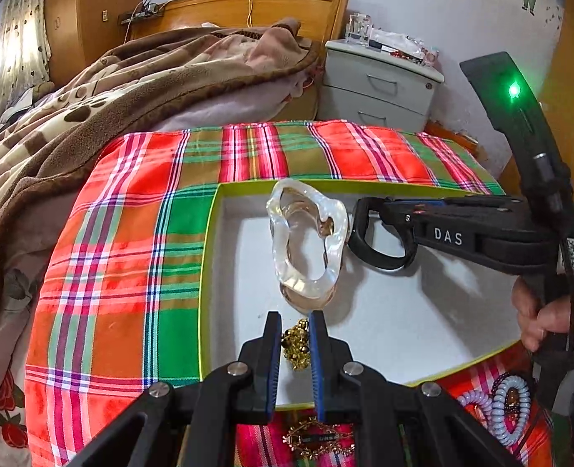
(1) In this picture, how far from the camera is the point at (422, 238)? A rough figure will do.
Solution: 5 inches, roughly.
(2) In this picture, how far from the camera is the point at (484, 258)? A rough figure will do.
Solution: 3 inches, roughly.
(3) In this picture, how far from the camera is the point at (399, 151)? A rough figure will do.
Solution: 12 inches, roughly.
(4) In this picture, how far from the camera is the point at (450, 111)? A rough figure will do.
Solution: 35 inches, roughly.
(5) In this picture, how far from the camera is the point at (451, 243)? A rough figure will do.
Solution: 4 inches, roughly.
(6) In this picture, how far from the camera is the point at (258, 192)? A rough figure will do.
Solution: 8 inches, roughly.
